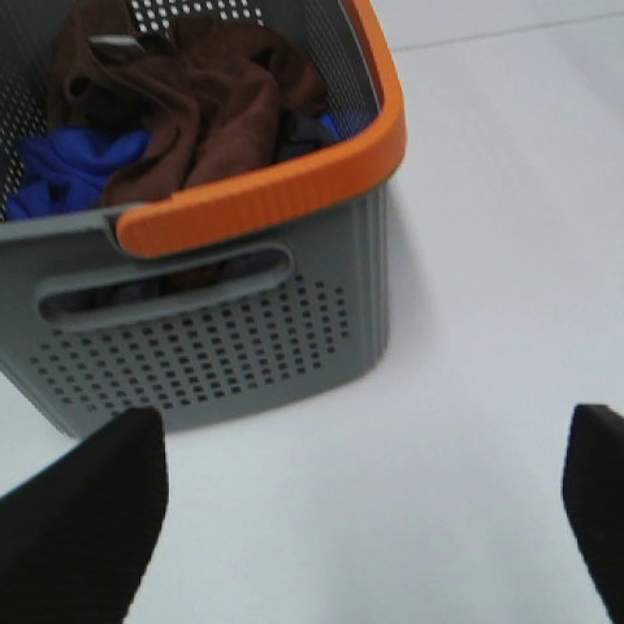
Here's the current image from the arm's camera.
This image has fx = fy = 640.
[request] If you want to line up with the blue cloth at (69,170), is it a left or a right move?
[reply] left
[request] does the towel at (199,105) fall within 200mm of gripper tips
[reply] no
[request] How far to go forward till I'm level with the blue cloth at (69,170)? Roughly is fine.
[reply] about 14in
